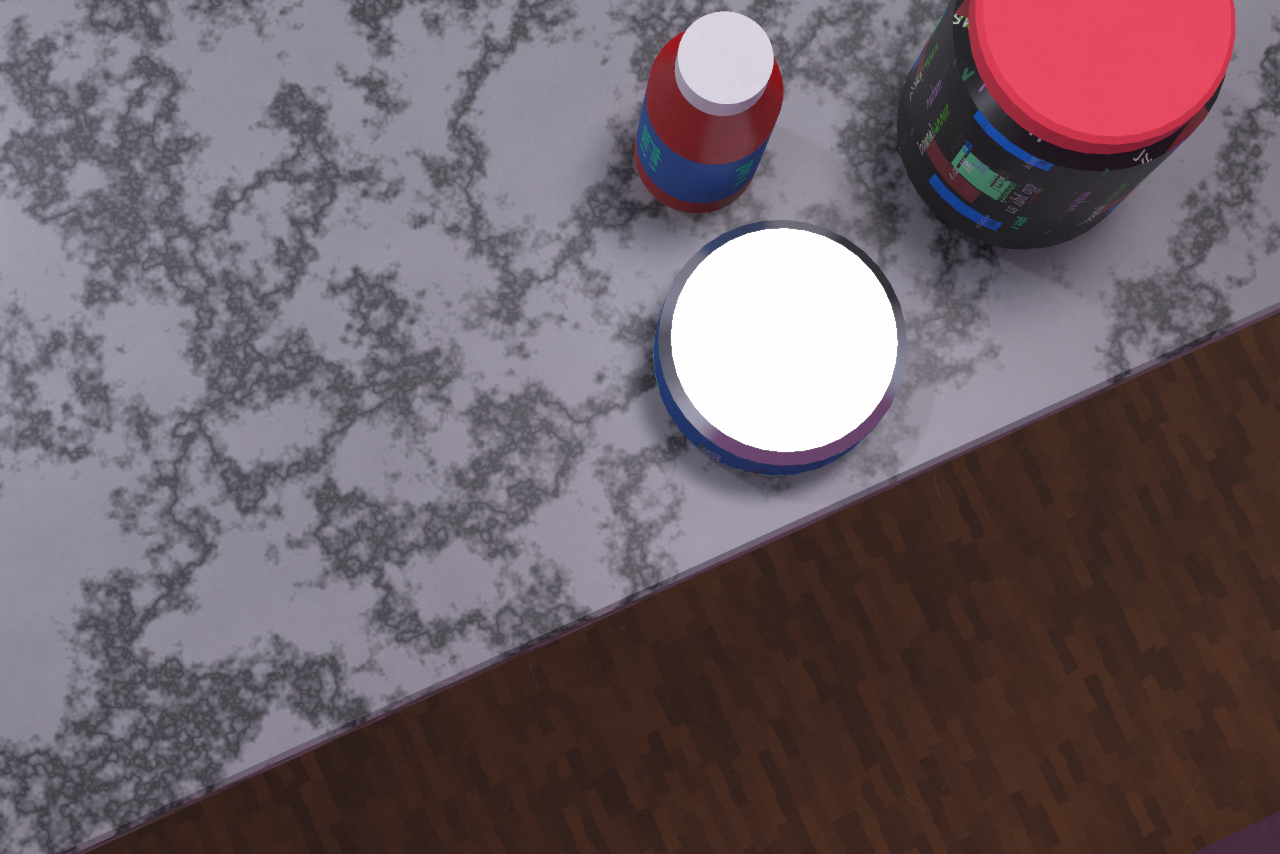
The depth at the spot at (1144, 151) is 74.8 cm.
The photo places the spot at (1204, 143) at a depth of 87.0 cm.
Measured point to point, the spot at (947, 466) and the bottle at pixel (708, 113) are 90.2 cm apart.
